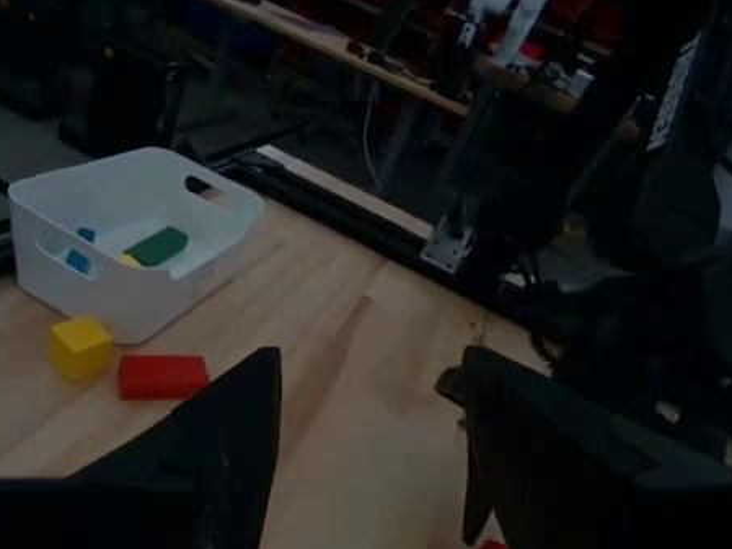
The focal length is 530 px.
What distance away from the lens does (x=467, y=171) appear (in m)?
2.661

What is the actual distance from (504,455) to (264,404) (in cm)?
4.0

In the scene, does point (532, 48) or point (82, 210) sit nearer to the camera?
point (82, 210)

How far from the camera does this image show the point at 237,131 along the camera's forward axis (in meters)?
3.345

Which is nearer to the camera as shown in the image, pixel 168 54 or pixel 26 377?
pixel 26 377

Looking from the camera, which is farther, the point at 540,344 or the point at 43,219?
the point at 540,344

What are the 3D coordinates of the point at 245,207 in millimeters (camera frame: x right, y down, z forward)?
(-120, -66, 517)

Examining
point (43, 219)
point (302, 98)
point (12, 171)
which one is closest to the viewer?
point (43, 219)

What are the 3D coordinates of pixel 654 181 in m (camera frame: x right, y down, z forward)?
(0.199, -0.064, 0.380)

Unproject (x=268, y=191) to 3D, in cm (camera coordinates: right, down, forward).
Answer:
(-13.6, -11.5, 72.5)

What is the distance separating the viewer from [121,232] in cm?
51.1

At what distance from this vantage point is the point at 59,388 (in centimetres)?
34.1

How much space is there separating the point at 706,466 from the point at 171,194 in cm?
54.0

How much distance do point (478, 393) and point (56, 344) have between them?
342 millimetres

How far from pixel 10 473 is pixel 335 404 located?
0.770 feet

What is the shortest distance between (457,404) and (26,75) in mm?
2853

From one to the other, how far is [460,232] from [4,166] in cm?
211.4

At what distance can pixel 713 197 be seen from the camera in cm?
38.5

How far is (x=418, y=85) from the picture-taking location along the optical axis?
2.708m

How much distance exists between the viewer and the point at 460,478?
42.5 centimetres

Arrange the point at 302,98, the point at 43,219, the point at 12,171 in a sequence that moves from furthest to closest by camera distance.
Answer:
1. the point at 302,98
2. the point at 12,171
3. the point at 43,219

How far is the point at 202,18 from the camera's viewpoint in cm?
344.6

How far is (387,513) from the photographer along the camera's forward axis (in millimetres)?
367
